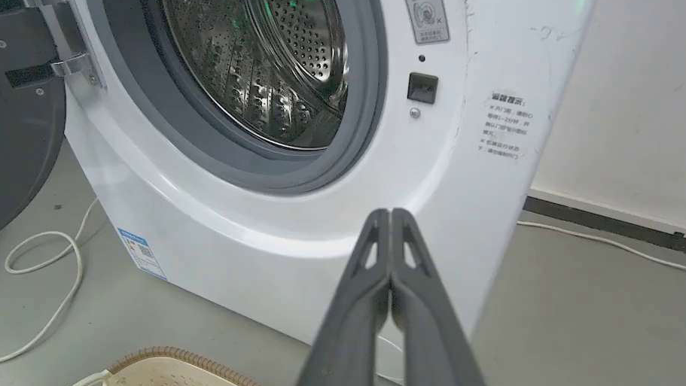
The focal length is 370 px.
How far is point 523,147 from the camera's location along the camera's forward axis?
25.1cm

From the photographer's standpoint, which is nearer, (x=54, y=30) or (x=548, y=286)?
(x=54, y=30)

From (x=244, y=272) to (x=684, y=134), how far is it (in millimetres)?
822

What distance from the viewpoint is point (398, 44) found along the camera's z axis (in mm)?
275

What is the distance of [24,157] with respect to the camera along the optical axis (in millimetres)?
459

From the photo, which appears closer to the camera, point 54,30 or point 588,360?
point 54,30

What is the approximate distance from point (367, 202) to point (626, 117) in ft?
2.02

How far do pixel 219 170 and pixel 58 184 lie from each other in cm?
81.6

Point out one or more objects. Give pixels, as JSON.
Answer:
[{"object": "looped white cable", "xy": [80, 272]}]

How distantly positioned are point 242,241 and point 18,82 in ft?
0.98

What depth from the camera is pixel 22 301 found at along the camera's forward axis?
2.404ft

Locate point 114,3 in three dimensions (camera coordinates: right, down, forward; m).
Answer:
(-0.242, -0.201, 0.411)

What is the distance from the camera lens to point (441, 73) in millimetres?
270

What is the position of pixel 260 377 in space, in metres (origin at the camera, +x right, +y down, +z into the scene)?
(-0.131, 0.293, 0.593)

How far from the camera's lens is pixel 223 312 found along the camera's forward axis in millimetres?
688

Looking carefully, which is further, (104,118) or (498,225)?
(104,118)

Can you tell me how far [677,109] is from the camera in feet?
2.01

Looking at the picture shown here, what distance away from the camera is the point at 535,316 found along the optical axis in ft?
2.12
